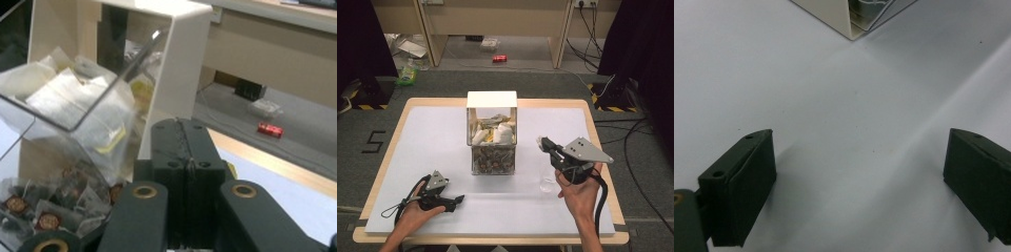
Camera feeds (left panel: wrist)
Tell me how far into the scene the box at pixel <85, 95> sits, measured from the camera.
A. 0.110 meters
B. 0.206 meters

B. 0.206 meters

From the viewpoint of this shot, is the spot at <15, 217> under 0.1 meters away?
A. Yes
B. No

B. No

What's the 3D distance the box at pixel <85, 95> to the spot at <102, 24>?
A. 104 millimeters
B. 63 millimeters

A. 104 millimeters

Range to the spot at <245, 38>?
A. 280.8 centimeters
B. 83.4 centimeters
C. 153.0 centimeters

C. 153.0 centimeters

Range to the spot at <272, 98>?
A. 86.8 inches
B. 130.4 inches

A. 86.8 inches

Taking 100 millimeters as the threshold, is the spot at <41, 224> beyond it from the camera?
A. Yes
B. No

A. Yes

